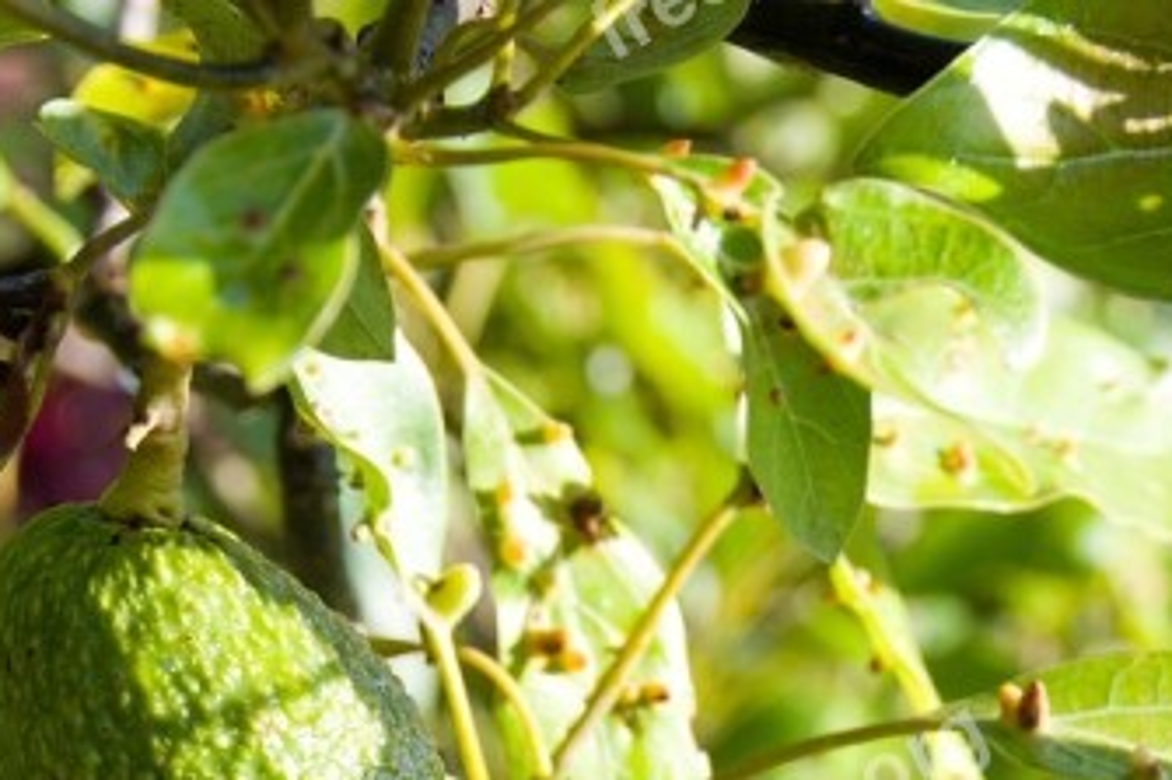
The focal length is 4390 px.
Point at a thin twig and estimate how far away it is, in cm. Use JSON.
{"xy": [652, 620], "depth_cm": 72.5}
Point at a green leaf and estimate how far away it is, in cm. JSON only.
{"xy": [558, 690], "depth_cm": 75.0}
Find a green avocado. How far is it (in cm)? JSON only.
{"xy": [201, 774], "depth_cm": 60.6}
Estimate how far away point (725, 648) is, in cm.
111.6
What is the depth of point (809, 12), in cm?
68.3
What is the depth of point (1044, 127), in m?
0.621
